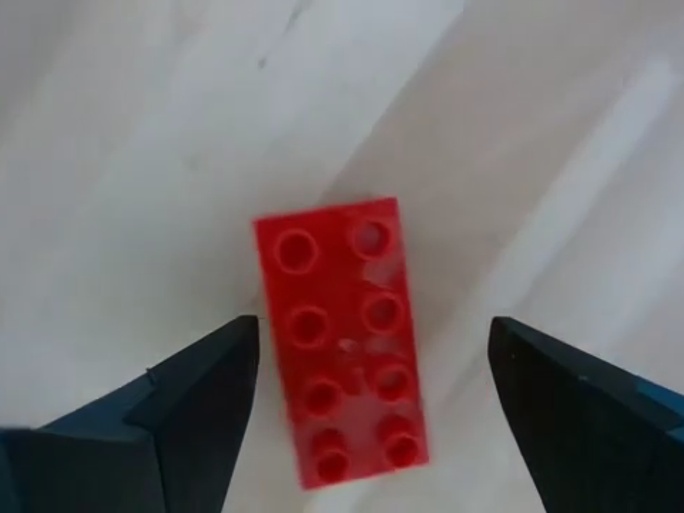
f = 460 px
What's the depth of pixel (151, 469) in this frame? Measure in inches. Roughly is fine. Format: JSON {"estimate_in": 2}
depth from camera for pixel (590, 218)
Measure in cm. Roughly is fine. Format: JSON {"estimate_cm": 13}
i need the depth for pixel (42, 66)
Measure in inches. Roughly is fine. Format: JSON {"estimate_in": 4}
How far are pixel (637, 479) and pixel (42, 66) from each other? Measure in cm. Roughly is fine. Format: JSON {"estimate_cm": 14}
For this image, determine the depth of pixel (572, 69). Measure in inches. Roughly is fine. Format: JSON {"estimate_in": 5}
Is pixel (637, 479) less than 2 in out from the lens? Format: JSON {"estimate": false}
